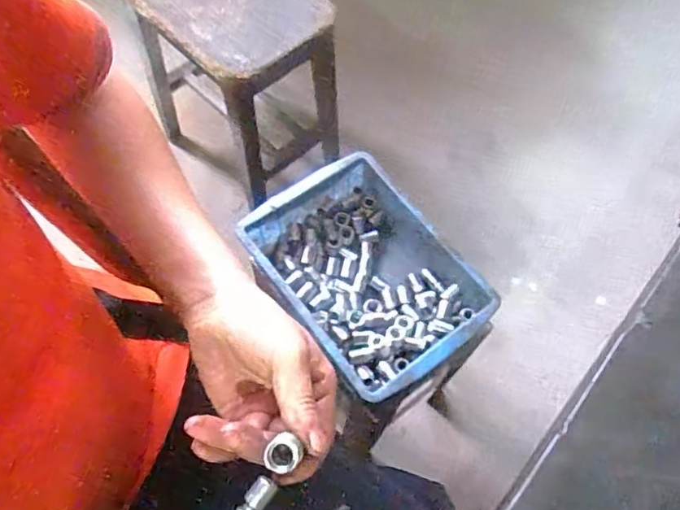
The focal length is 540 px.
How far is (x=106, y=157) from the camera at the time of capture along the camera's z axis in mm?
337

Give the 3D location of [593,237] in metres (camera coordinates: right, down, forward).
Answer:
(0.528, -0.037, 1.096)

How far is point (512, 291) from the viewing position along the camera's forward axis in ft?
3.480

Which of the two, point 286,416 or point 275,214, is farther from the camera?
point 275,214

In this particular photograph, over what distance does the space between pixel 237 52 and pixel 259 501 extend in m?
0.663

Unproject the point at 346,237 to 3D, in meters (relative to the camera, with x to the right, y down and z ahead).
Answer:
(0.009, -0.021, 0.651)

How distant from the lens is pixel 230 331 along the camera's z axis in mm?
320

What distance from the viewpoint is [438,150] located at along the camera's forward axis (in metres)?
1.261

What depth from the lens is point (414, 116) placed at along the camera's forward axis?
4.300ft

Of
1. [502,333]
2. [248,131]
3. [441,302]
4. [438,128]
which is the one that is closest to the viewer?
[441,302]

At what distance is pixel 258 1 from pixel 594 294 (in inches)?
31.67

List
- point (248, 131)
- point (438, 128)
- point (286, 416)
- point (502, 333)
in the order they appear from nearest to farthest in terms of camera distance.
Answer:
point (286, 416) → point (248, 131) → point (502, 333) → point (438, 128)

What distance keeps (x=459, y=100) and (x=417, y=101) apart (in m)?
0.112

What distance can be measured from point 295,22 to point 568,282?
2.316ft

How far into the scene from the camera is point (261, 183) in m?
0.935

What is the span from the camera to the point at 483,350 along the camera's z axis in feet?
3.230

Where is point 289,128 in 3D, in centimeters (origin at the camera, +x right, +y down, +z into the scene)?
(-9.5, -24.3, 105.6)

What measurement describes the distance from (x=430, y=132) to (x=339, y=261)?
0.746 meters

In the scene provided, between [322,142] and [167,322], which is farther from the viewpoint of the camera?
[322,142]

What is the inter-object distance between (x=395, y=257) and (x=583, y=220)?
0.651m

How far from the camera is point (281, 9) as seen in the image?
813 mm

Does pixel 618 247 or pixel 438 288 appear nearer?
pixel 438 288

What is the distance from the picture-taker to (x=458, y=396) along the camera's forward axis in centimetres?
95.0
